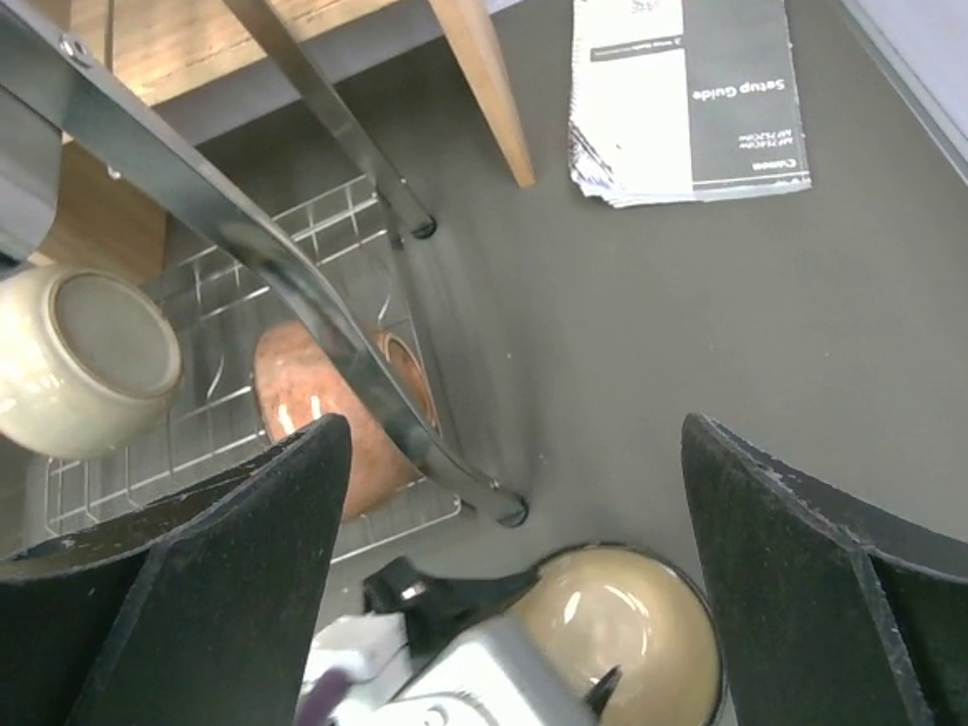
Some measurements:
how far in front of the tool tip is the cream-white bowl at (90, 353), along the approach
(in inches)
7.4
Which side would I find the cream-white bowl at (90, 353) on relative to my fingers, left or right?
left
